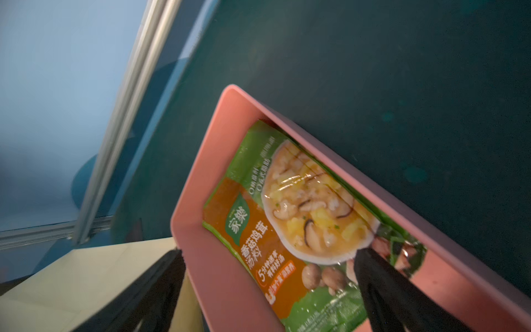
With respect to the pink tray at column 482, row 315, the fingertips show up on the left side of the frame.
the location of the pink tray at column 482, row 315 relative to the green packet at column 288, row 217, in camera left/right, up/down, forward/back: 110 mm right, 42 mm down and 46 mm back
